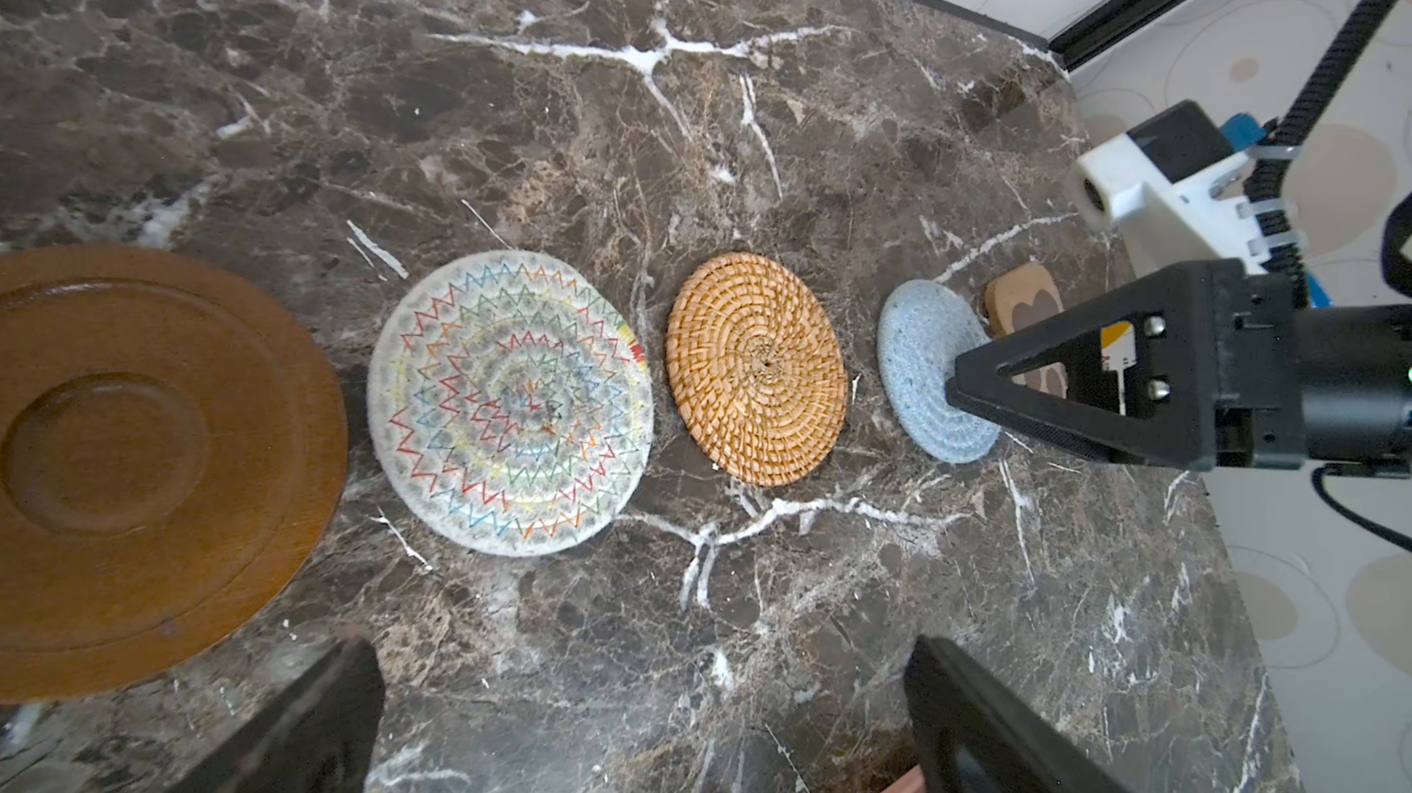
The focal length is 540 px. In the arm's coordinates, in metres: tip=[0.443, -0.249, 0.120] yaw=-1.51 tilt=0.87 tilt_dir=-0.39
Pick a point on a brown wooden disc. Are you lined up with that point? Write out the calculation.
Brown wooden disc: pixel (98, 469)
Going straight down, the gripper lands at: (497, 612)
Offset right in the image ≈ -0.109 m
Offset up in the image ≈ 0.039 m
Image right, in the arm's axes = (cos(yaw), sin(yaw)) = (cos(-1.51), sin(-1.51)) = (0.061, -0.998)
Image up, in the arm's axes = (-sin(yaw), cos(yaw)) = (0.998, 0.061)
Move = offset right * image right + offset up * image up = -0.109 * (0.061, -0.998) + 0.039 * (0.998, 0.061) = (0.032, 0.111) m
Target = tip + move = (0.443, -0.249) + (0.032, 0.111) = (0.475, -0.138) m
Distance to move = sqrt(0.032^2 + 0.111^2) = 0.116 m
Lined up (within 0.02 m)? 0.116 >= 0.02, so no
